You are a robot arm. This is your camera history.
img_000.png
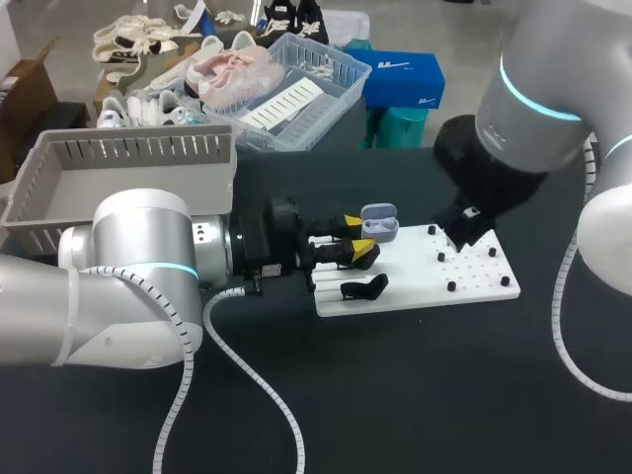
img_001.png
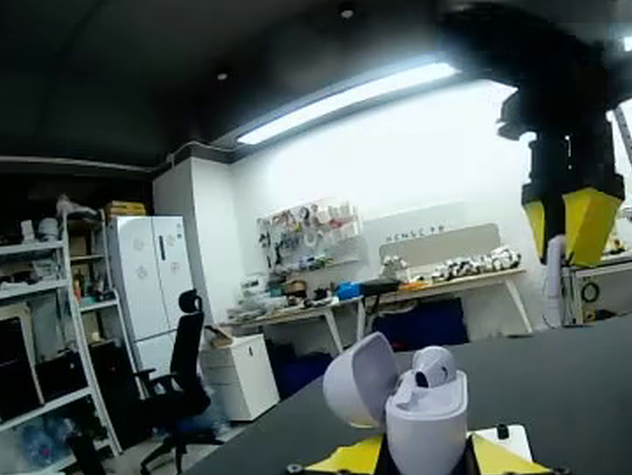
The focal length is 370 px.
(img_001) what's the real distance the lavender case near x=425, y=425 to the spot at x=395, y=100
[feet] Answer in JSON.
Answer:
{"estimate_ft": 11.9}
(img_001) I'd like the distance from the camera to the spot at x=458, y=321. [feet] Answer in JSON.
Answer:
{"estimate_ft": 8.9}
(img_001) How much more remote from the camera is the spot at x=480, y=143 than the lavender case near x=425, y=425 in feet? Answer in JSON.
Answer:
{"estimate_ft": 9.4}
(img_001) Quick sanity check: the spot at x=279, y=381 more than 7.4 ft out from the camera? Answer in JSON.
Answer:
{"estimate": true}
